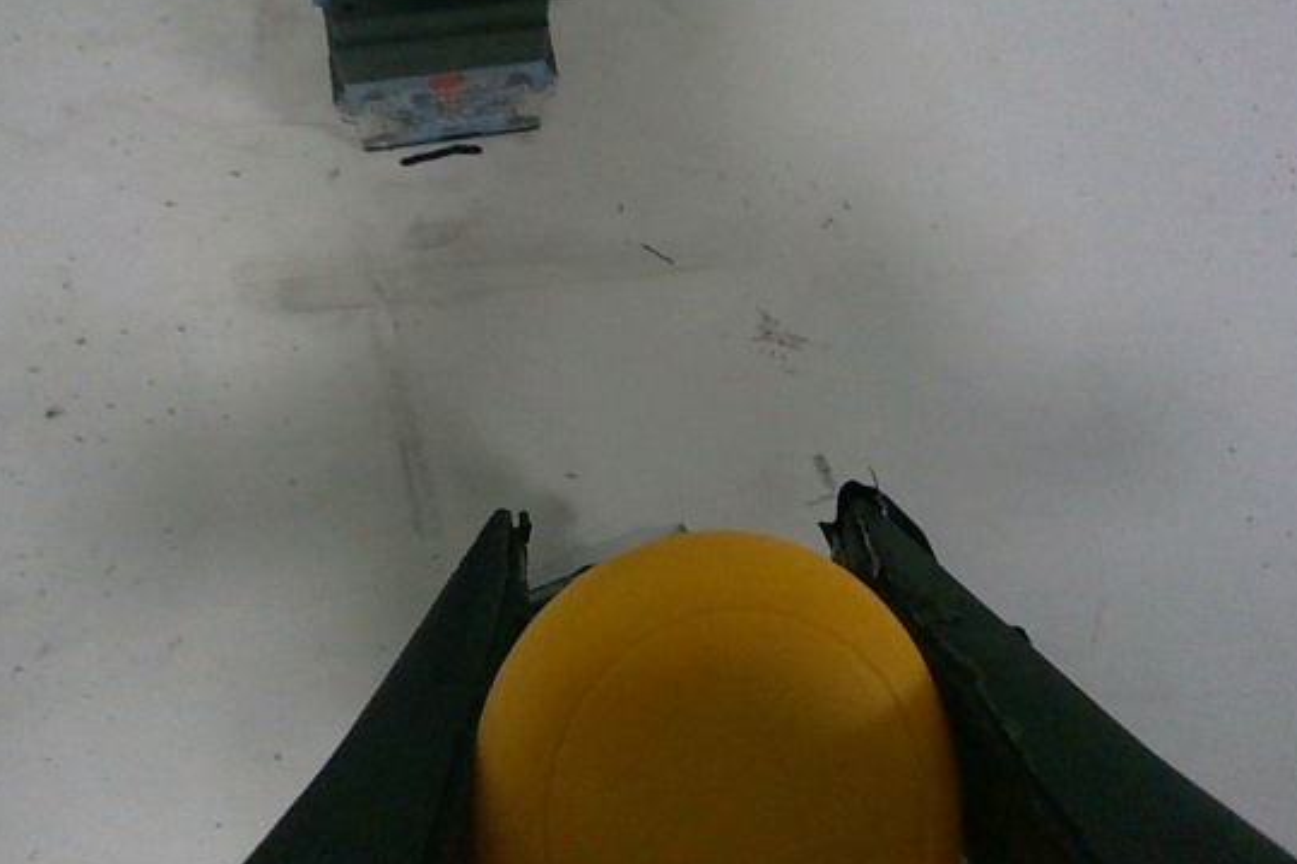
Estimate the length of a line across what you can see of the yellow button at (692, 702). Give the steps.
True size ≈ 3.5 cm
Edge pixels: (487, 702), (937, 702)
Size in the image = 937 - 487 = 450 px
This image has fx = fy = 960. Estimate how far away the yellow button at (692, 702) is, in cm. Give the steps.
Distance = focal length · true size / size in the image = 960 · 3.5 / 450 = 7.5 cm
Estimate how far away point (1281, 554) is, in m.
0.165
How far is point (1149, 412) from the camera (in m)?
0.170
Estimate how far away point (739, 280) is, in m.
0.170
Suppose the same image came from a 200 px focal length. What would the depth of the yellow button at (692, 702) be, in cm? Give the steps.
Distance = focal length · true size / size in the image = 200 · 3.5 / 450 = 1.6 cm
